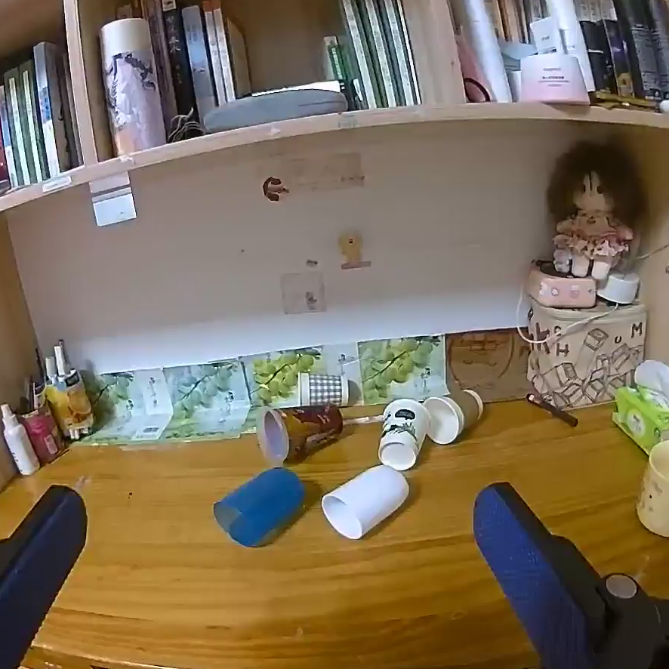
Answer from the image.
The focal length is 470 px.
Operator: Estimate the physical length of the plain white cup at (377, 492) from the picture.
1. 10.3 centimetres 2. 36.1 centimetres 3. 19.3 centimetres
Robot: 1.
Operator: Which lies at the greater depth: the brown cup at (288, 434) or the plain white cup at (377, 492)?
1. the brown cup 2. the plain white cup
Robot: 1.
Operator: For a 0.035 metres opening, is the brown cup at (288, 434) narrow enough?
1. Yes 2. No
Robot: 2.
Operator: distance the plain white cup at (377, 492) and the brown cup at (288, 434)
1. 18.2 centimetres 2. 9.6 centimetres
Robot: 1.
